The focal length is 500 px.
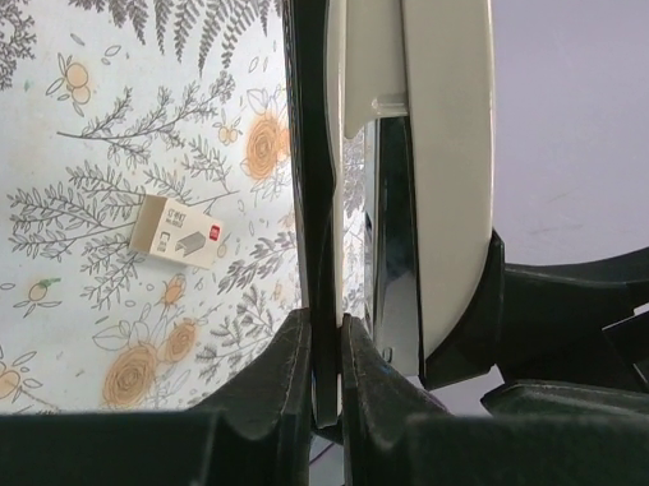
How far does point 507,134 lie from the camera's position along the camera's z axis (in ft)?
2.19

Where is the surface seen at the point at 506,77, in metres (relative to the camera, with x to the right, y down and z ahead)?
(0.237, -0.216, 0.656)

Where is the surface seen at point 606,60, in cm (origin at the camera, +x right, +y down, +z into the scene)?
(34.1, -22.1, 60.6)

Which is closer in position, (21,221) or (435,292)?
(435,292)

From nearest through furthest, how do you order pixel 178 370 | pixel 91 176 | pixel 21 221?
pixel 21 221
pixel 91 176
pixel 178 370

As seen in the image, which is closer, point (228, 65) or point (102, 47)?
point (102, 47)

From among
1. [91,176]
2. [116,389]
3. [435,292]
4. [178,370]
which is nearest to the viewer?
[435,292]

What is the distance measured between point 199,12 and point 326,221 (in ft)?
0.63

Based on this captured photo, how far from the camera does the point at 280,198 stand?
1.279 feet

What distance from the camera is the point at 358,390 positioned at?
0.09 meters

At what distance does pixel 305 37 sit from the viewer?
11.0cm

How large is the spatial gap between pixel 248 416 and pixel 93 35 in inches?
7.83

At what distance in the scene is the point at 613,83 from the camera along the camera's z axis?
606 mm

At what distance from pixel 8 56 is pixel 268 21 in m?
0.17

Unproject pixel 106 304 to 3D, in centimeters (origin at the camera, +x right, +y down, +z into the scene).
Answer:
(-11.1, 3.1, 25.6)

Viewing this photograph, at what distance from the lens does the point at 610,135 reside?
618mm

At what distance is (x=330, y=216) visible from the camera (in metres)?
0.13

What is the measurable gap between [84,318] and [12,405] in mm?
48

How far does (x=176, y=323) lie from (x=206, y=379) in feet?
0.22

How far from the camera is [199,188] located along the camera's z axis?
0.30m

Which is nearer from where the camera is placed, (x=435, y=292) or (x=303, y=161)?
(x=303, y=161)

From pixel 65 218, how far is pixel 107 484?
0.22m

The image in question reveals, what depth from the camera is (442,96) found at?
12.2 cm
